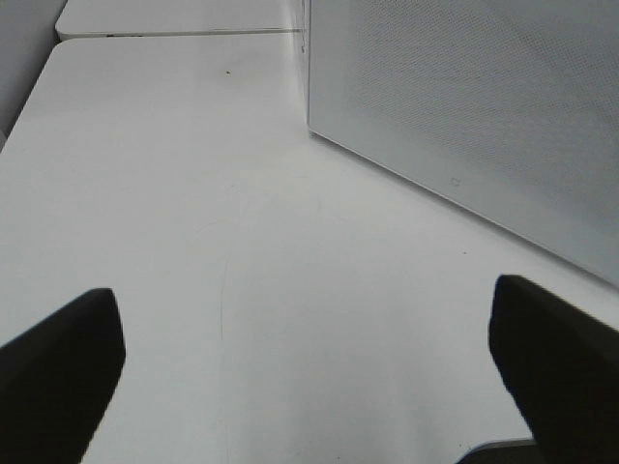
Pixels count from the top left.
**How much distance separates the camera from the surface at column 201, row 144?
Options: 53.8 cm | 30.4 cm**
53.8 cm

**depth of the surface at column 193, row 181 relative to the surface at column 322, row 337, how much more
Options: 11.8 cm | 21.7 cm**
11.8 cm

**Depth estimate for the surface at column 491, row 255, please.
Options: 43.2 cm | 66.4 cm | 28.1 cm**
43.2 cm

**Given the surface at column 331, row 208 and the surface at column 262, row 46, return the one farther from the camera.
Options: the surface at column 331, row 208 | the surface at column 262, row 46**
the surface at column 262, row 46

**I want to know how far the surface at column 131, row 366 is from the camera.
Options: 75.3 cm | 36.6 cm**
36.6 cm

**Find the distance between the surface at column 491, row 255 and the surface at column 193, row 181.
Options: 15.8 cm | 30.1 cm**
30.1 cm

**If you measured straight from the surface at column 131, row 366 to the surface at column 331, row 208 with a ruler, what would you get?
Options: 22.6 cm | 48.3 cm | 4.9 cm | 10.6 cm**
22.6 cm

